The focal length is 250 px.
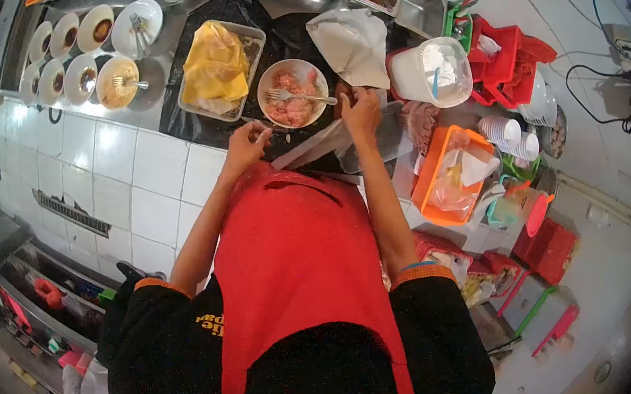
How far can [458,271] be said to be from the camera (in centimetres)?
175.3

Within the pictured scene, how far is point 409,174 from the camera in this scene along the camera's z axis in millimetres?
752

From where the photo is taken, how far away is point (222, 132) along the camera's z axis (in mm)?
597

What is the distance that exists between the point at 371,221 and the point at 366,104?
0.852 ft

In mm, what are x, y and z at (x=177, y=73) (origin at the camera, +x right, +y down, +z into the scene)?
(-362, -326, 524)

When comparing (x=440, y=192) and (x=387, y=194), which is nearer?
(x=387, y=194)

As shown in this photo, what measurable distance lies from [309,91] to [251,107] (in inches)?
5.95

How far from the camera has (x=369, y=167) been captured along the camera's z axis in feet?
1.650

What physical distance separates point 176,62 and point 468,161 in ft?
2.775

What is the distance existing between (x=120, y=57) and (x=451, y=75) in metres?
0.932

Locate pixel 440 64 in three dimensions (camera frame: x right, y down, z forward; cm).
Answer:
(34.4, -34.9, 53.6)

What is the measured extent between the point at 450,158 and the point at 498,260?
2.457 m

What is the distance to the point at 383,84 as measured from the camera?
1.832 feet

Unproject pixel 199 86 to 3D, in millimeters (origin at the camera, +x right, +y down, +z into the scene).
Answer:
(-276, -267, 510)

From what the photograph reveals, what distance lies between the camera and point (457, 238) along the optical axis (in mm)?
2125

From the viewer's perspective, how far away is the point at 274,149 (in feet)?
2.184

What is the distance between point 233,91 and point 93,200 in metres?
1.722

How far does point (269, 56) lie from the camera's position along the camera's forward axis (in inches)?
21.59

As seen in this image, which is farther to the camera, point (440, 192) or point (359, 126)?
point (440, 192)

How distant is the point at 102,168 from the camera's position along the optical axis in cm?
127.8
